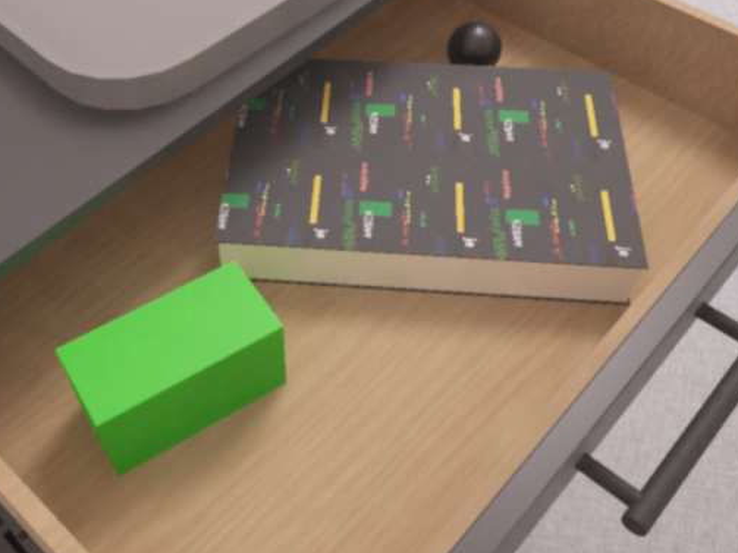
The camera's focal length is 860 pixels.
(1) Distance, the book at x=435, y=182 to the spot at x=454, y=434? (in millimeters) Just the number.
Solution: 133
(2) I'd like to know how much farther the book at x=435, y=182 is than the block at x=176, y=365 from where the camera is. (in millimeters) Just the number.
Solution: 95
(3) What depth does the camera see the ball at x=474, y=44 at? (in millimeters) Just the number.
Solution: 530
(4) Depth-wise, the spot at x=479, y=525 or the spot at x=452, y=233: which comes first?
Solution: spot at x=479, y=525
